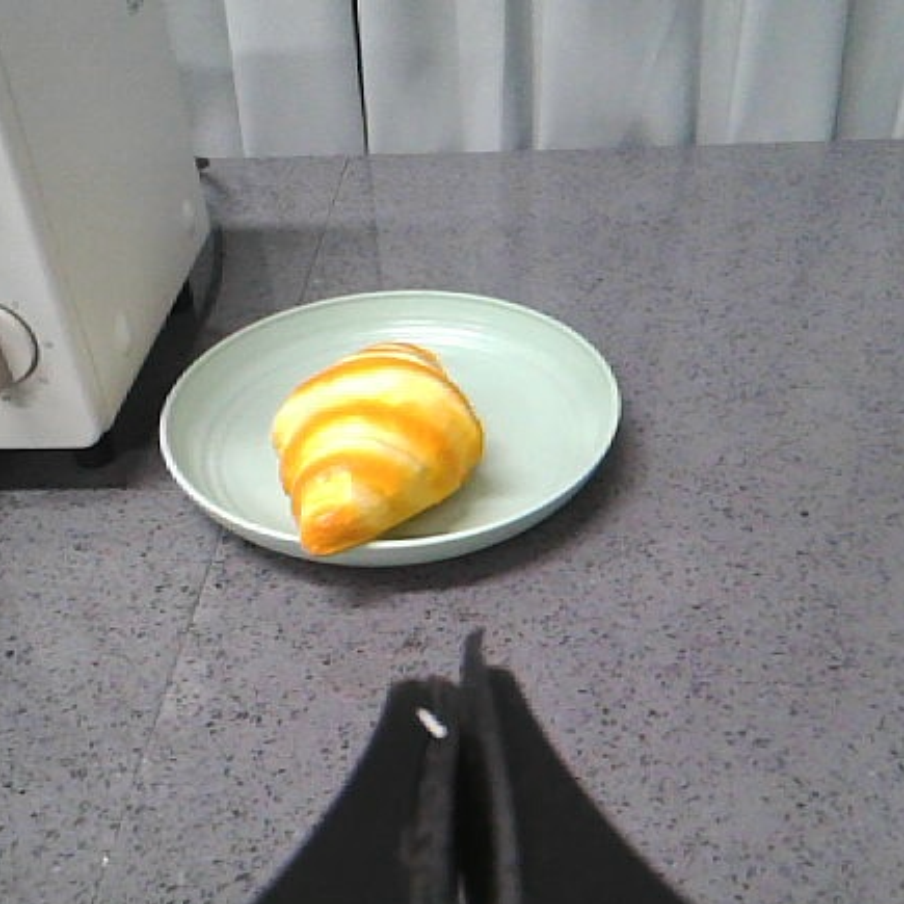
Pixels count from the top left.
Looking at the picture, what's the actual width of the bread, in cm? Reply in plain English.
A gripper closing on the bread needs an opening of about 7.6 centimeters.
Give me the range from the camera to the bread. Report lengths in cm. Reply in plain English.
The bread appears at a camera distance of 36.9 centimeters.
